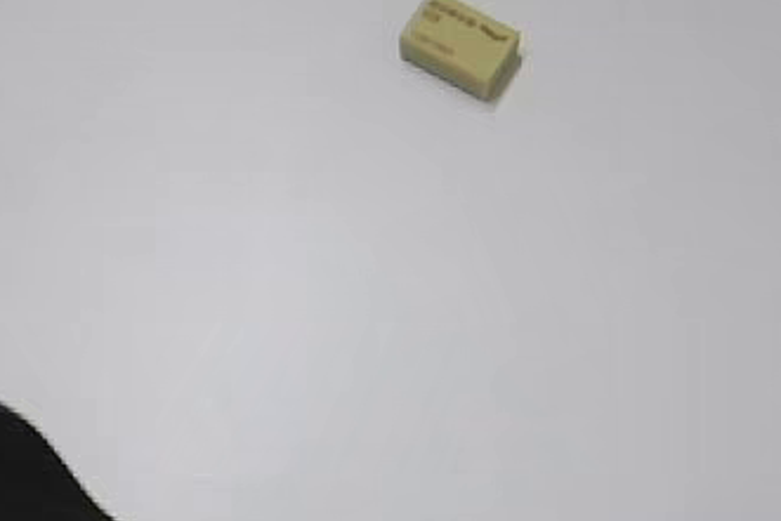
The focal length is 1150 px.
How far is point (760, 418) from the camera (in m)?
0.33
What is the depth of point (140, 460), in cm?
32.4
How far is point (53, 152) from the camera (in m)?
0.35
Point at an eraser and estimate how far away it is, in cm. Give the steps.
Position in the image: (449, 36)
Edge pixels: (412, 19), (510, 70)
Span in pixels = sqrt((510 - 412)^2 + (70 - 19)^2) = 110 px
Physical span ≈ 3.4 cm
Distance from the camera = focal length * physical span / span in pixels = 1150 * 3.4 / 110 = 35.5 cm
